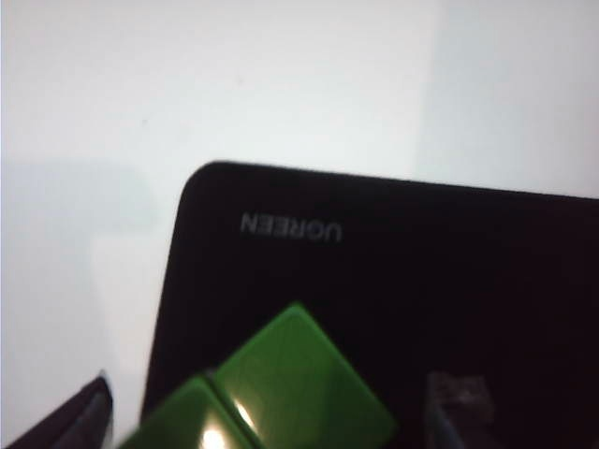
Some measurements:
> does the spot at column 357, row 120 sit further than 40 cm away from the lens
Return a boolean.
False
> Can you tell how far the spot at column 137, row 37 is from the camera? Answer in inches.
6.9 in.
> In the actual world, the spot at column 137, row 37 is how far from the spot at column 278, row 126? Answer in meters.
0.072 m.
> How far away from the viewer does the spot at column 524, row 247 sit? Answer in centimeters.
14.1 cm.
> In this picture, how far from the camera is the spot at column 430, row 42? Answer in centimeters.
16.7 cm.
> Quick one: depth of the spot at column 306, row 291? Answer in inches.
5.6 in.
